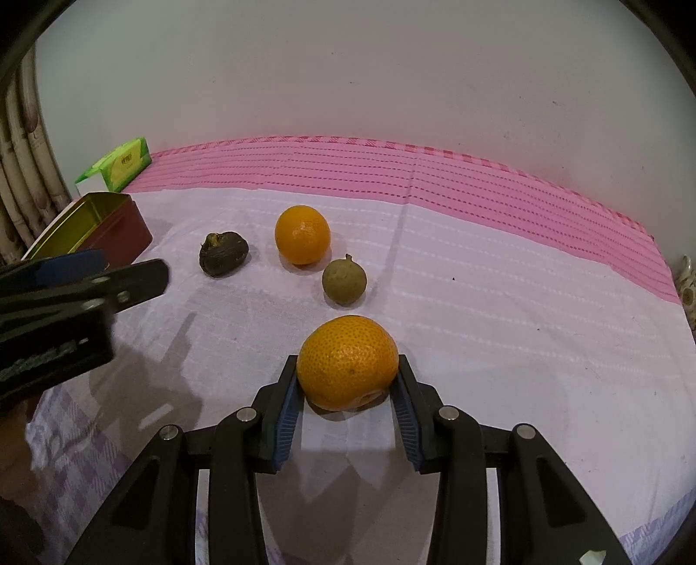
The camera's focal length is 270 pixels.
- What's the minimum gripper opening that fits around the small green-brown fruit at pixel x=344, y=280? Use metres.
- 0.024 m.
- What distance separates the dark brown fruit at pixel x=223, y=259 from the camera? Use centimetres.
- 16.0 cm.
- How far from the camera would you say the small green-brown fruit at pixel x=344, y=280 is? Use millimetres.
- 140 mm.
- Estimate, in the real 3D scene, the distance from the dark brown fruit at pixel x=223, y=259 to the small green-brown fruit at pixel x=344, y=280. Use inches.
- 3.2 in.
